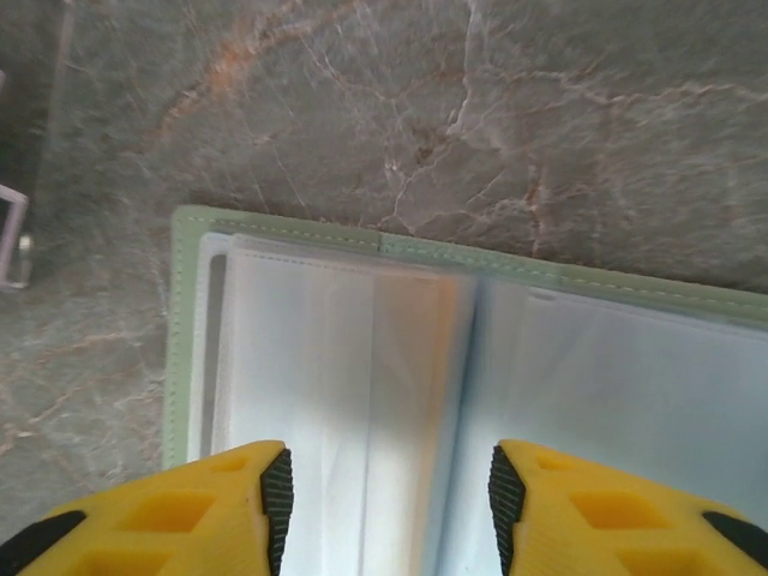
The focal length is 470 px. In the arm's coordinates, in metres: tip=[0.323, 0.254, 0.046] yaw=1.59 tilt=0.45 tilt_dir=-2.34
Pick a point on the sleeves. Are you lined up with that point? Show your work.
Sleeves: pixel (348, 385)
Where the gripper would land: (412, 427)
Error right in the image ≈ -0.015 m
Error up in the image ≈ 0.009 m
Image right, in the arm's axes = (cos(yaw), sin(yaw)) = (cos(1.59), sin(1.59)) = (-0.019, 1.000)
Image up, in the arm's axes = (-sin(yaw), cos(yaw)) = (-1.000, -0.019)
Move = error right · image right + error up · image up = -0.015 · (-0.019, 1.000) + 0.009 · (-1.000, -0.019) = (-0.009, -0.015) m
Target = tip + move = (0.323, 0.254) + (-0.009, -0.015) = (0.314, 0.239) m
Length of the move = √((-0.009)² + (-0.015)²) = 0.017 m
Lined up (within 0.02 m)? 0.017 < 0.02, so yes
